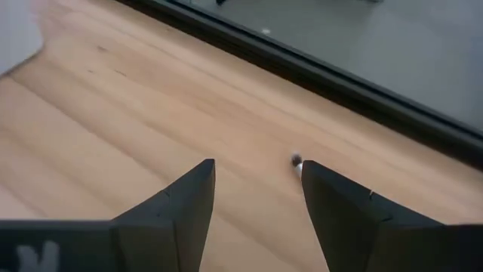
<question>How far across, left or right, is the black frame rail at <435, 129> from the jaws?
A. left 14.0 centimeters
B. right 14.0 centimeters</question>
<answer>B. right 14.0 centimeters</answer>
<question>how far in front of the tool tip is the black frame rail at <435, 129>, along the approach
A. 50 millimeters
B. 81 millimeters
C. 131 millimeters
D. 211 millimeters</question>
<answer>B. 81 millimeters</answer>
